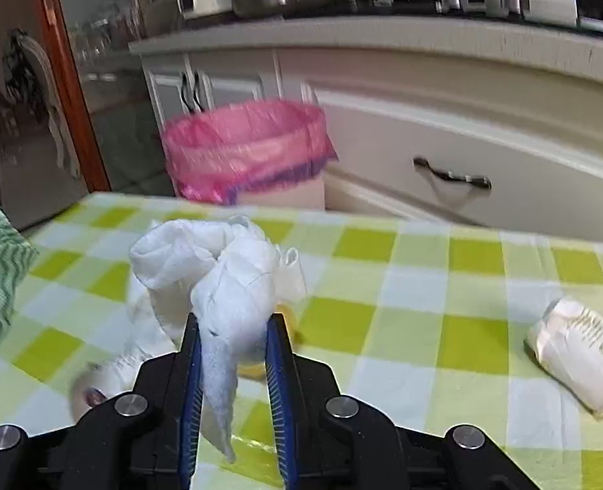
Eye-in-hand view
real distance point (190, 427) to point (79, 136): 1.507 m
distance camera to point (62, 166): 2.633 m
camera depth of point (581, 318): 0.232 m
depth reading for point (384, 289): 0.353 m
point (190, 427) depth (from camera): 0.076 m
